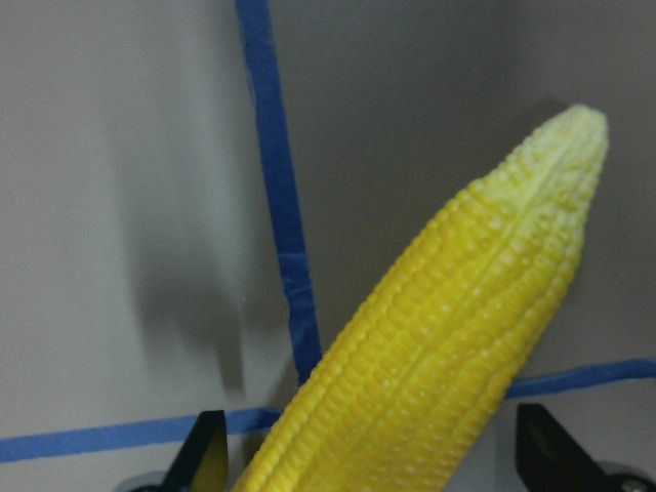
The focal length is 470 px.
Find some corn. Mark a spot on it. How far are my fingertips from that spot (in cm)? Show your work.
Where the fingertips would meet: pixel (367, 417), depth ≈ 16.0 cm
Corn: pixel (402, 395), depth ≈ 12.9 cm
Ahead = object depth − fingertip depth = 12.9 − 16.0 = -3.1 cm
Right of the fingertips ≈ 0.7 cm
Down from the fingertips ≈ -1.8 cm
Distance = √(ahead² + right² + down²) = √((-3.1)² + 0.7² + (-1.8)²) = 3.7 cm
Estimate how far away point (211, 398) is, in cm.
17.5
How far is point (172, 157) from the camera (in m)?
0.157
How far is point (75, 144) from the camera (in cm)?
15.5
